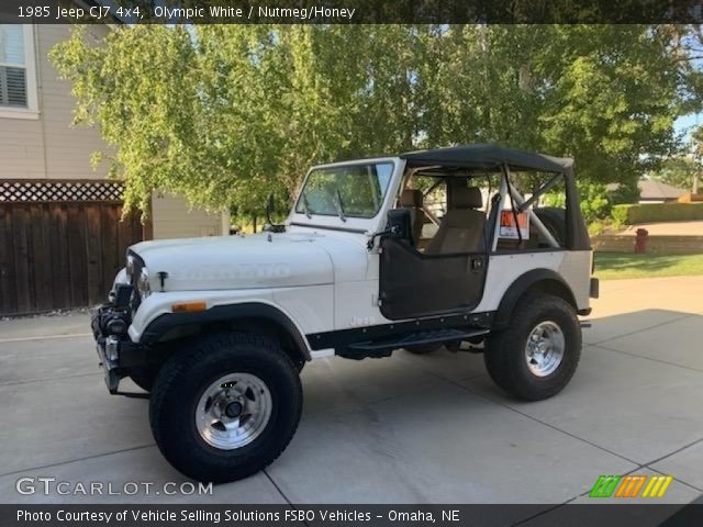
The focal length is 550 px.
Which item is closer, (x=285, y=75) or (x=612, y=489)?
(x=612, y=489)

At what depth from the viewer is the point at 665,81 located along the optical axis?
39.7 ft

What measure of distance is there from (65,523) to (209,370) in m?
1.09

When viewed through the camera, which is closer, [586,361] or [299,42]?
[586,361]

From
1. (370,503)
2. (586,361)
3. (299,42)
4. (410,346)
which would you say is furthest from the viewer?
(299,42)

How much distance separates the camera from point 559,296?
16.0 ft

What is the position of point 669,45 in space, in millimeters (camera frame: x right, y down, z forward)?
(7586, -5202, 13164)

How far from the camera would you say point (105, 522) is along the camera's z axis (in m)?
2.98

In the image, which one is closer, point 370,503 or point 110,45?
point 370,503

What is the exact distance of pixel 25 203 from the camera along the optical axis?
8.28 m

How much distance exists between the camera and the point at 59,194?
852 centimetres

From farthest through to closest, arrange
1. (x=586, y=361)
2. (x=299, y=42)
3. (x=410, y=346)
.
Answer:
1. (x=299, y=42)
2. (x=586, y=361)
3. (x=410, y=346)

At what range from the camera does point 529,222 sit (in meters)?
4.80

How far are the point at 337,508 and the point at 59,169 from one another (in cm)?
884

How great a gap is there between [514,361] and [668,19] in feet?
35.1

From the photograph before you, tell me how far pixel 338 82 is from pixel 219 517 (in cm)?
620

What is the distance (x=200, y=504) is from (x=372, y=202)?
2.34 meters

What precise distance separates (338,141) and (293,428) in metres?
5.17

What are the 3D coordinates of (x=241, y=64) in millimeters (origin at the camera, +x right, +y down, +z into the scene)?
(-1498, -2705, 7488)

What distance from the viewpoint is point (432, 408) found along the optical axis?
452 centimetres

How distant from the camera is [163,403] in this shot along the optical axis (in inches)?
122

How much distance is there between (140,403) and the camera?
4.67 metres

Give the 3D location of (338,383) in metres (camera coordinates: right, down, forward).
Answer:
(-0.12, 1.13, 5.18)
